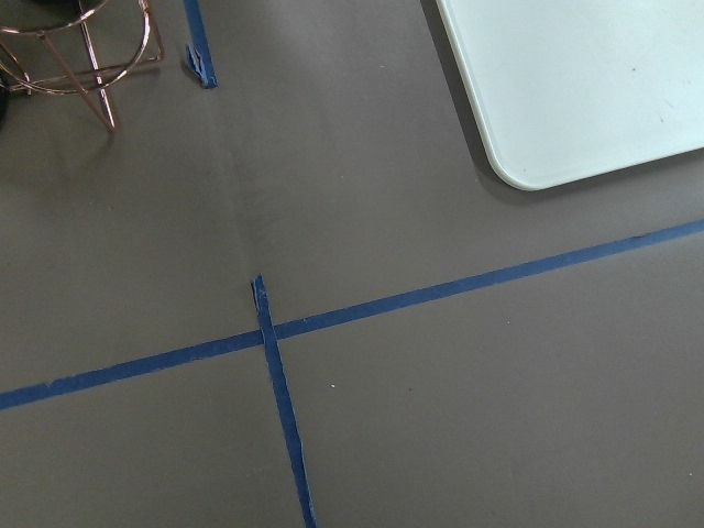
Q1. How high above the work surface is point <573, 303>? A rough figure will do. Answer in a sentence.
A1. It's 0 centimeters up.

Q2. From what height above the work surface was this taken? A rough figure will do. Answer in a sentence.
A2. It's 35 centimeters up.

